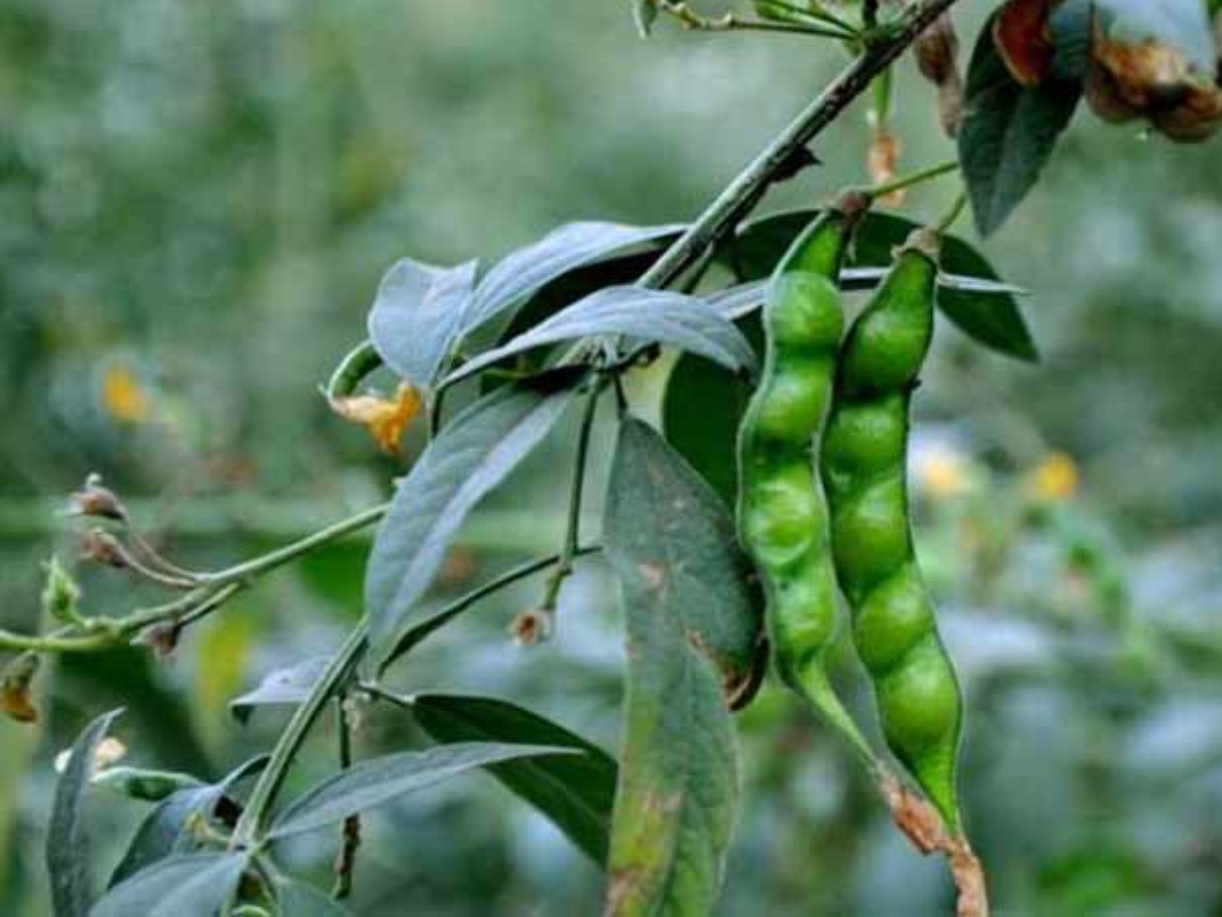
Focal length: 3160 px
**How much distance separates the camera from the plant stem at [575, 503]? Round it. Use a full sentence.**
The camera sees the plant stem at [575, 503] at a depth of 15 in.

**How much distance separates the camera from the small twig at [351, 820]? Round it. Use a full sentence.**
The camera sees the small twig at [351, 820] at a depth of 15 in.

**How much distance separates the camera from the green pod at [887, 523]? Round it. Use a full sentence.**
The camera sees the green pod at [887, 523] at a depth of 14 in.

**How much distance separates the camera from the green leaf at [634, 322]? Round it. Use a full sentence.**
The camera sees the green leaf at [634, 322] at a depth of 14 in.

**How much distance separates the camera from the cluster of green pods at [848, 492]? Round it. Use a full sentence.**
The camera sees the cluster of green pods at [848, 492] at a depth of 15 in.

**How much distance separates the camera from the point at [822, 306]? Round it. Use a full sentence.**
The camera sees the point at [822, 306] at a depth of 14 in.

